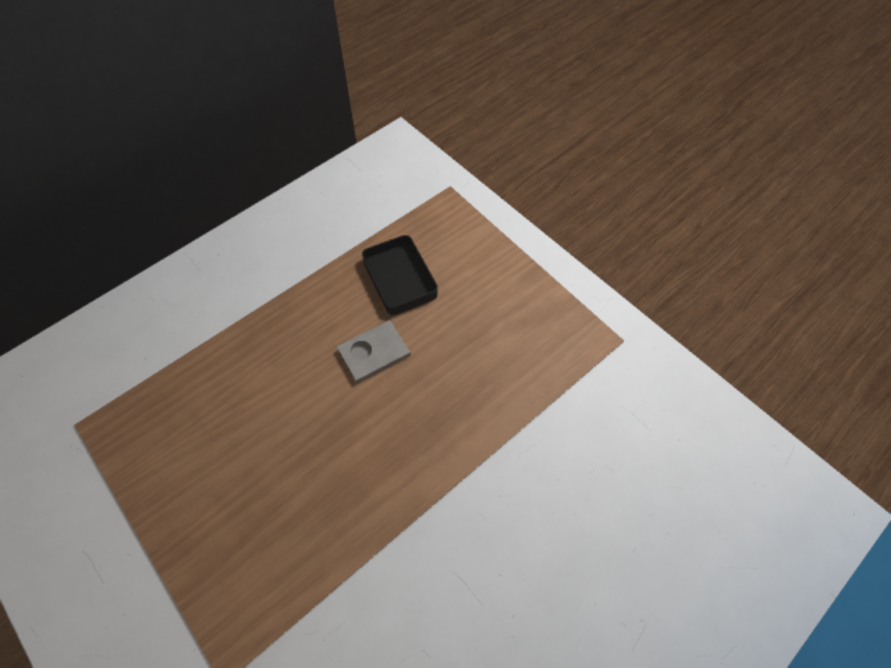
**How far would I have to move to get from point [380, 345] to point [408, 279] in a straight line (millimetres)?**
119

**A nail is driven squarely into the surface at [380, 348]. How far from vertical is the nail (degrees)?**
0

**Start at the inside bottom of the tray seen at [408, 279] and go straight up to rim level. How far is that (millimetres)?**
20

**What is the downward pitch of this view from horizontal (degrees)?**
61

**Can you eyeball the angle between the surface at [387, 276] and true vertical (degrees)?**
90

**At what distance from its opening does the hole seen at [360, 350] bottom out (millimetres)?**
10

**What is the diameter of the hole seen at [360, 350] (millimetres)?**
29

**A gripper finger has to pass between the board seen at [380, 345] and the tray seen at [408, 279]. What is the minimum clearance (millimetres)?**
14

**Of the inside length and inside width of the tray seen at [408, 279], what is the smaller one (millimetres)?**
74

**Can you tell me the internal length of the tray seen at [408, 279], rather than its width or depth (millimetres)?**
106

